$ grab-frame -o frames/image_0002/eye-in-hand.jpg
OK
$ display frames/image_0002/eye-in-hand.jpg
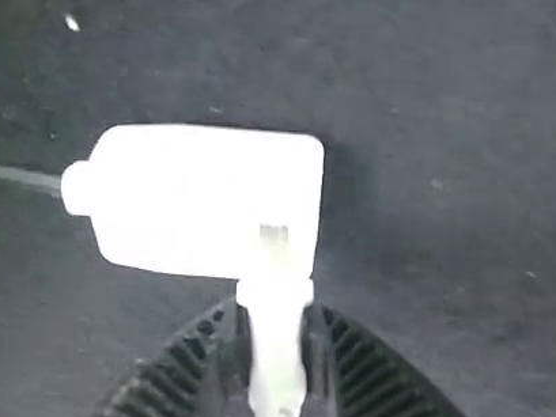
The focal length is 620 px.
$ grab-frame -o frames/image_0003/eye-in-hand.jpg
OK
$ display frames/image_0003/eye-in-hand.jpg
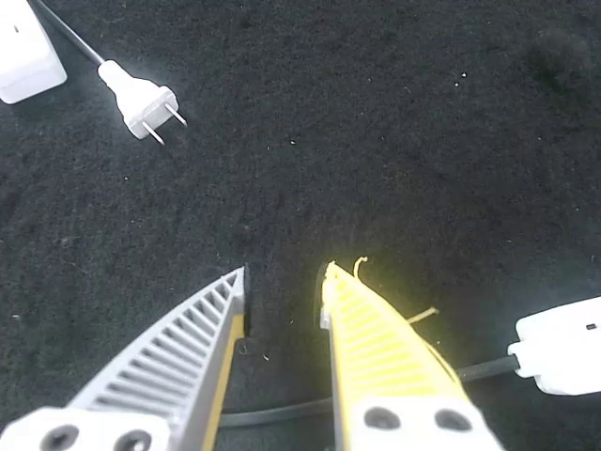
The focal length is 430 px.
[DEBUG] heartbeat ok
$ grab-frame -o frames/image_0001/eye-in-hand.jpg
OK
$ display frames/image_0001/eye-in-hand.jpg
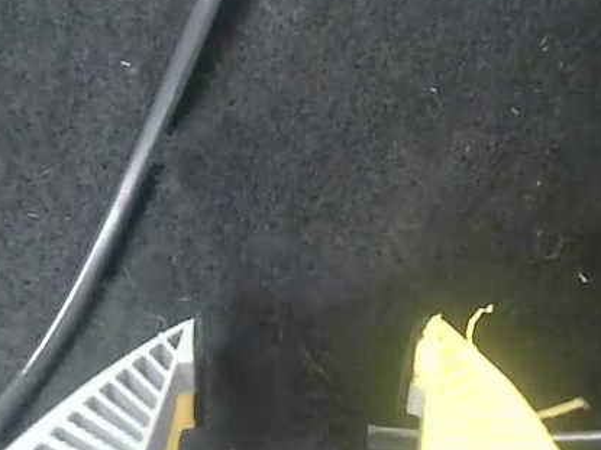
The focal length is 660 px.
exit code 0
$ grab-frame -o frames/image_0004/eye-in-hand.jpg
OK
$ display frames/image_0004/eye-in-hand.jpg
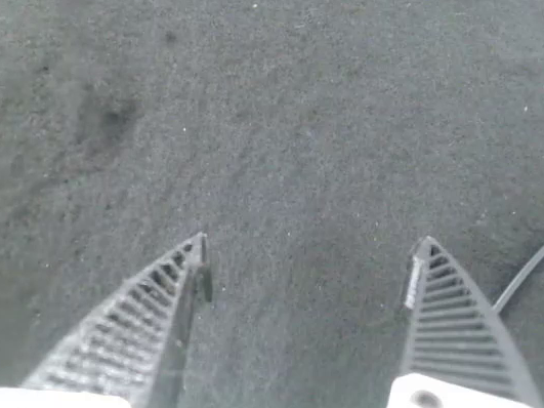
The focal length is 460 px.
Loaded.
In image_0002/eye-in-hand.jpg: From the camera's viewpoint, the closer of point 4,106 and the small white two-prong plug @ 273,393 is the small white two-prong plug @ 273,393.
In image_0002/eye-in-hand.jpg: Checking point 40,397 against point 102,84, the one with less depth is point 102,84.
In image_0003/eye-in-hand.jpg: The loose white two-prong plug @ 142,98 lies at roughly 19.1 centimetres from the camera.
